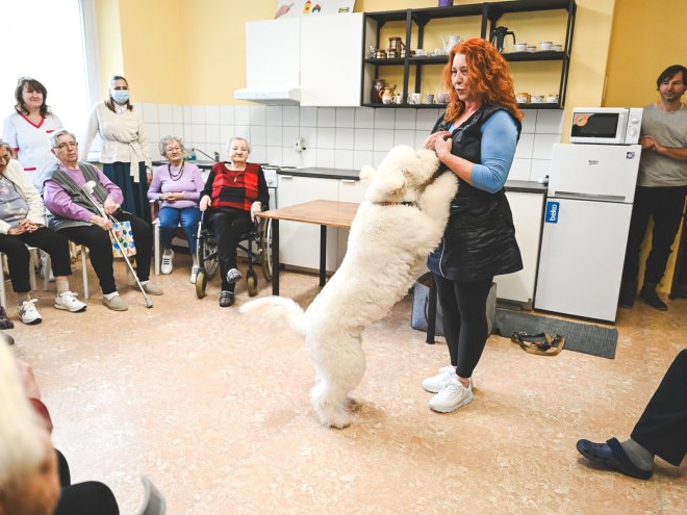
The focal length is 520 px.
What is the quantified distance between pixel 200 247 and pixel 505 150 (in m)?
2.66

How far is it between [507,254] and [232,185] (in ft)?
7.87

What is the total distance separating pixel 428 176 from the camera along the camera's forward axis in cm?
182

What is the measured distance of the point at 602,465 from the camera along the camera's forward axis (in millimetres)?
1869

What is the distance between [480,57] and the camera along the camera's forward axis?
180 centimetres

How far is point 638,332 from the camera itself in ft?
10.5

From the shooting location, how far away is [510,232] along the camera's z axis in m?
1.99

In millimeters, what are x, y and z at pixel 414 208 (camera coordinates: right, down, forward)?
(249, -171, 1826)

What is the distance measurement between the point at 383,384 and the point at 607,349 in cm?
138

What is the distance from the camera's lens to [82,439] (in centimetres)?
199

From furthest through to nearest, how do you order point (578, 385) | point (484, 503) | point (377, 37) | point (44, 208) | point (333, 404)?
point (377, 37) > point (44, 208) > point (578, 385) > point (333, 404) > point (484, 503)

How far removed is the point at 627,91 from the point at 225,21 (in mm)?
3550

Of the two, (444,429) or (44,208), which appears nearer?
(444,429)

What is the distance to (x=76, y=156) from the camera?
3540mm

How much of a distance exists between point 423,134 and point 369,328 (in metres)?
1.87

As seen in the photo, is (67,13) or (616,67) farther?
(67,13)

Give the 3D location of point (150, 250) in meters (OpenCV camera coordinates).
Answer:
(-1.41, -0.05, 3.82)

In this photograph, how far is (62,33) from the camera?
14.9 ft

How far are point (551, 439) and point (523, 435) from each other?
0.11 meters

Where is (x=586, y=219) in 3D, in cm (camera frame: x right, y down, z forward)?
(152, -24, 326)

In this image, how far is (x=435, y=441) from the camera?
2.02 meters

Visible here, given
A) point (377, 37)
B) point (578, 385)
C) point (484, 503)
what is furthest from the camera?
point (377, 37)

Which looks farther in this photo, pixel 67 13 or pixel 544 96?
pixel 67 13
